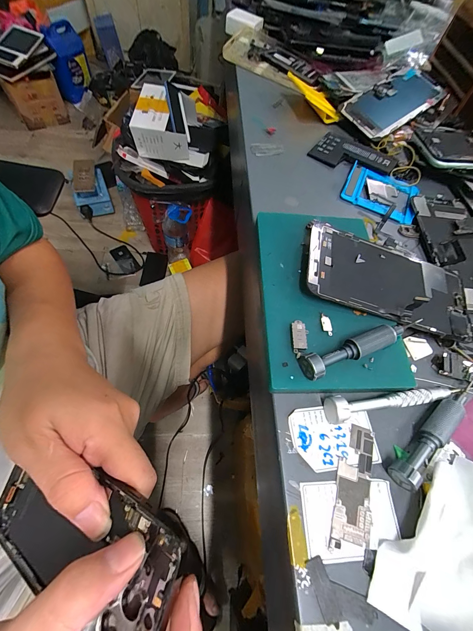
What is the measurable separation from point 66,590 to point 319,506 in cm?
13.4

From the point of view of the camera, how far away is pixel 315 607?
5.74 inches

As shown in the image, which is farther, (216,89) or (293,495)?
(216,89)

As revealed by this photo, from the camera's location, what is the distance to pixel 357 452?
0.18 m

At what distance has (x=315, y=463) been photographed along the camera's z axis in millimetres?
178

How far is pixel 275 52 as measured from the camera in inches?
16.21

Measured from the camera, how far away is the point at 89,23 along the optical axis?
5.531 ft

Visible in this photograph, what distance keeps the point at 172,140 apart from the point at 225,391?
26.85 inches

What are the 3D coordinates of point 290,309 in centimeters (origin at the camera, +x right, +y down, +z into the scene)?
(4.2, -0.4, 21.1)

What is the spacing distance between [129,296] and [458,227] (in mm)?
449

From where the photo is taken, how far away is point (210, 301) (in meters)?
0.46

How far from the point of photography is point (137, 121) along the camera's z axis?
0.74m

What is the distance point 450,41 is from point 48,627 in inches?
28.52

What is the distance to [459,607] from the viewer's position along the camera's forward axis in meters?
0.14

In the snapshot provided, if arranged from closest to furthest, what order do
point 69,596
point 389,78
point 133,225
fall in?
1. point 69,596
2. point 389,78
3. point 133,225

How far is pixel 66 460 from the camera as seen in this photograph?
0.16 metres

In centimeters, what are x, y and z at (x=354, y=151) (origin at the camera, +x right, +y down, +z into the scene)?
(14.5, -20.1, 33.0)

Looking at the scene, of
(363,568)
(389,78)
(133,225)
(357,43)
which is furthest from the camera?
(133,225)

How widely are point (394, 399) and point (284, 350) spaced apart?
8.7cm

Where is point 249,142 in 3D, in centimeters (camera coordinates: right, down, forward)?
(1.6, -20.8, 32.6)

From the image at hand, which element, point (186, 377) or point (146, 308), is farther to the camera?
point (186, 377)

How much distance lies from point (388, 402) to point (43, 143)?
1755 millimetres

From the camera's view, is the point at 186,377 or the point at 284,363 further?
the point at 186,377
